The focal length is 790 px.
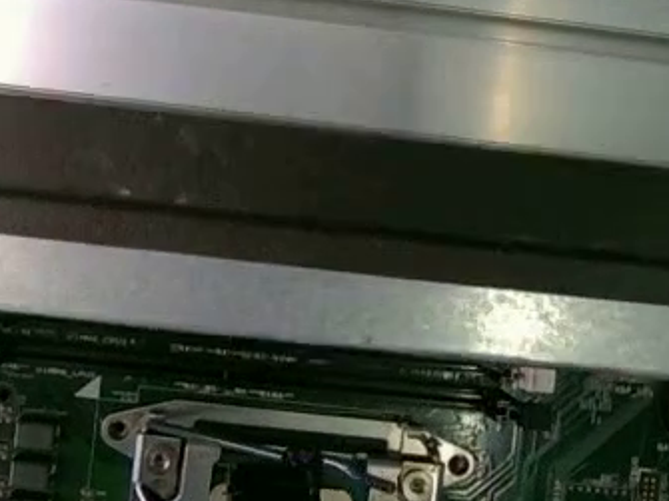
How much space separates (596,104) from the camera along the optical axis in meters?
0.258

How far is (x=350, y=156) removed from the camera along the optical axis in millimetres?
68

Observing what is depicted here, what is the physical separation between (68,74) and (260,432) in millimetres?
119

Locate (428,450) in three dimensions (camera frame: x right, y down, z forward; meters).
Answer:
(0.025, 0.055, 0.229)

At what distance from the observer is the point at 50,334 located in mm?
205

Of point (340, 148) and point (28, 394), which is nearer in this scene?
point (340, 148)

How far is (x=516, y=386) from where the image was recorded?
0.718 ft

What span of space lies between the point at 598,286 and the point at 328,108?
0.179 m

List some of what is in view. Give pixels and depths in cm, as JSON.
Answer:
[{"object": "case wall", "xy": [222, 166], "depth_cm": 6.6}]

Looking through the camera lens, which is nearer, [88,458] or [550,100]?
[88,458]

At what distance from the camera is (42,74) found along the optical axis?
0.747 feet

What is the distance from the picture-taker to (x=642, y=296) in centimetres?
7.4

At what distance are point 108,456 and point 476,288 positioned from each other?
0.561 feet

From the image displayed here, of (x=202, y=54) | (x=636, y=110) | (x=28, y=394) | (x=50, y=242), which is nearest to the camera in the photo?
(x=50, y=242)

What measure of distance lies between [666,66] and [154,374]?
7.26 inches

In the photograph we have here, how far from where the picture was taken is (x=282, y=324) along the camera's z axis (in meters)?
0.069

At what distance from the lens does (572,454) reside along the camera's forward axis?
0.781ft

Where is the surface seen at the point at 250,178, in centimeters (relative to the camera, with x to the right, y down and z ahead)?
(-0.7, -0.6, 6.7)
